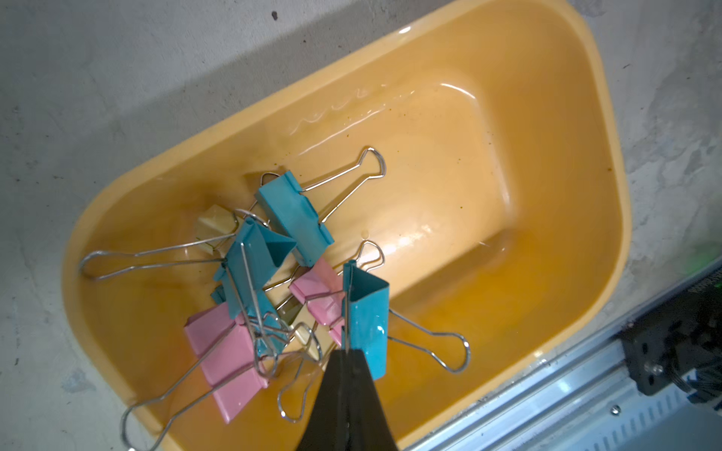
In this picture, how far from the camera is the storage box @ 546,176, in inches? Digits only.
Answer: 6.0
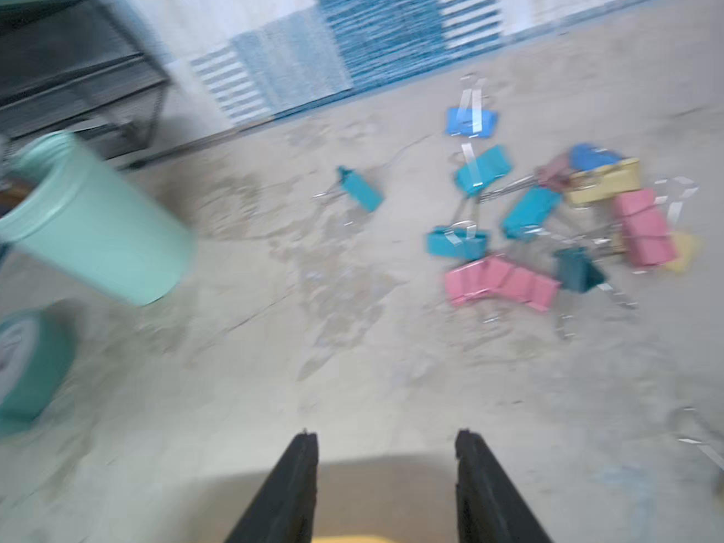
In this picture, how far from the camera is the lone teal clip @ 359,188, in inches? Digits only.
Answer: 14.5
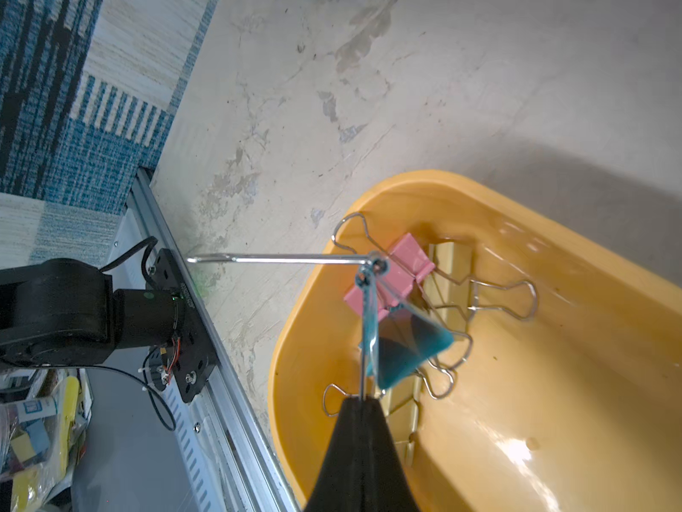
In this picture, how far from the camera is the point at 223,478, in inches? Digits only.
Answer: 11.4
